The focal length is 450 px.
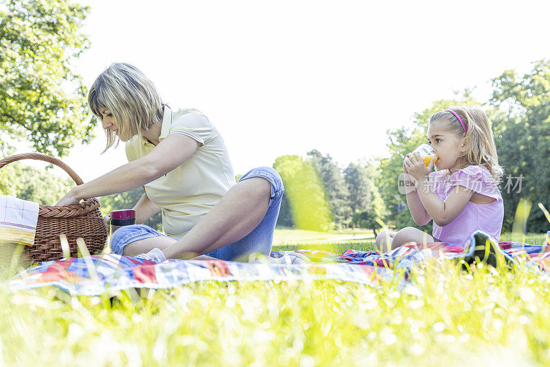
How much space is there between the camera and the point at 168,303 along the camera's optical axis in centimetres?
123

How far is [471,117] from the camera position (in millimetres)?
2795

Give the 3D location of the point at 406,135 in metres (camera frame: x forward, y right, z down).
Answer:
(24.64, 7.22, -2.60)

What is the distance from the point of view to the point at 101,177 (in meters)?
2.19

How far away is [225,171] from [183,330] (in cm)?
162

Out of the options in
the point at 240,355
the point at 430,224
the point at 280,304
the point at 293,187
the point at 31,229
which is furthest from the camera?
the point at 293,187

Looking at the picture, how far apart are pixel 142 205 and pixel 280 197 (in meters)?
1.27

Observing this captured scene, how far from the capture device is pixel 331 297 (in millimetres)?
1301

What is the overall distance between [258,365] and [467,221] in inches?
83.9

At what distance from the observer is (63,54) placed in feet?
36.9

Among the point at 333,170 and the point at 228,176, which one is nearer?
the point at 228,176

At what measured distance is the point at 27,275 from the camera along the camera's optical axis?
145 cm

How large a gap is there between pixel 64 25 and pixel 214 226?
37.6ft

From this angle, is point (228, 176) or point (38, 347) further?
point (228, 176)

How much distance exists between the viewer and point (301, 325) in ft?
3.29

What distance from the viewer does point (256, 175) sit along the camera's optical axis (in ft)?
6.67

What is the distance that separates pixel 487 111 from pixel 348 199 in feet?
64.8

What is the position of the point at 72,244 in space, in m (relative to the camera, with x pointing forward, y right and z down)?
(2.28, -1.03, 0.31)

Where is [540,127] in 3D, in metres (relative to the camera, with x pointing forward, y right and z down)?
(18.45, 10.92, -2.29)

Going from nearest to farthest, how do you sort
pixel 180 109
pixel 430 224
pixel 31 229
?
pixel 31 229 → pixel 180 109 → pixel 430 224

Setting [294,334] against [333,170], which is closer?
[294,334]

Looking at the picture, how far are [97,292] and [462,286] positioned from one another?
3.49 feet

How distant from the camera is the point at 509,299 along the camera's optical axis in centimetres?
124
